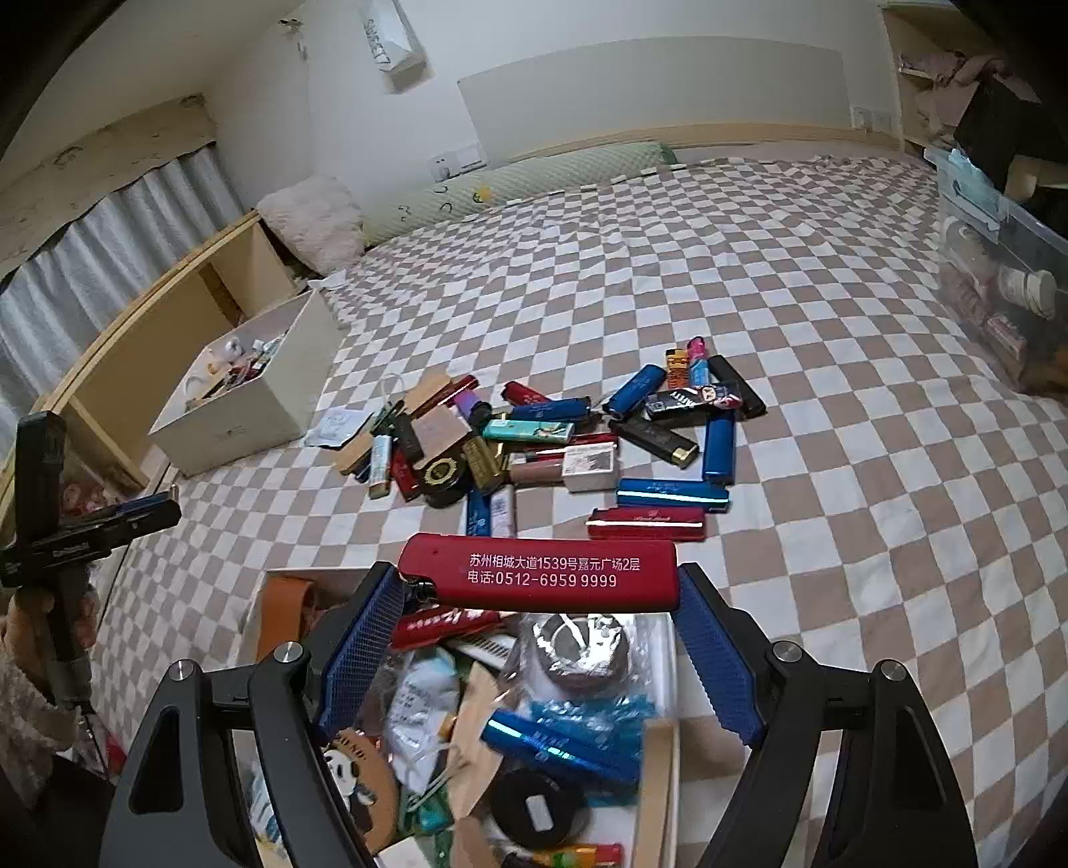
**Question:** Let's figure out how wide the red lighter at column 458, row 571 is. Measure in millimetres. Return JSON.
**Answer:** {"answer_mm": 20}

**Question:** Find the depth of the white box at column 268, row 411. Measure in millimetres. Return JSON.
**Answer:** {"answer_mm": 474}

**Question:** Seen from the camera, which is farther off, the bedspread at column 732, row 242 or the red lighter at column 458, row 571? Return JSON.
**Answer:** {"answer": "bedspread"}

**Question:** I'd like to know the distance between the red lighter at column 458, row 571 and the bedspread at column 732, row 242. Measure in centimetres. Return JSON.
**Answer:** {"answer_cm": 61.3}

